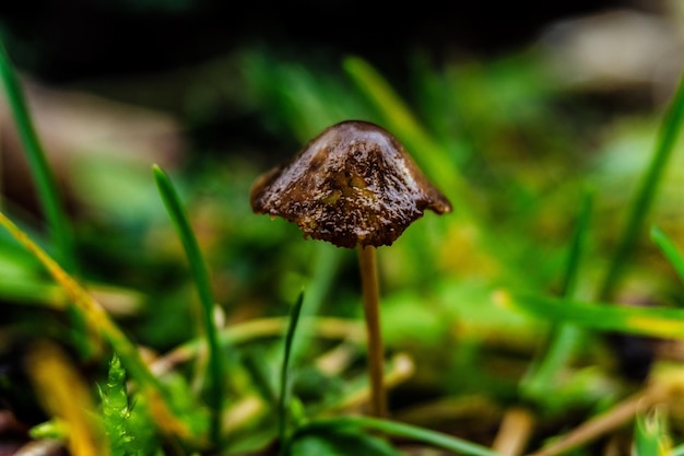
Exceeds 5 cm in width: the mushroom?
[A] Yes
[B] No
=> [B] No
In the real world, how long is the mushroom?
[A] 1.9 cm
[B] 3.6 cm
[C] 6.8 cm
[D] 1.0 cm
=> [B] 3.6 cm
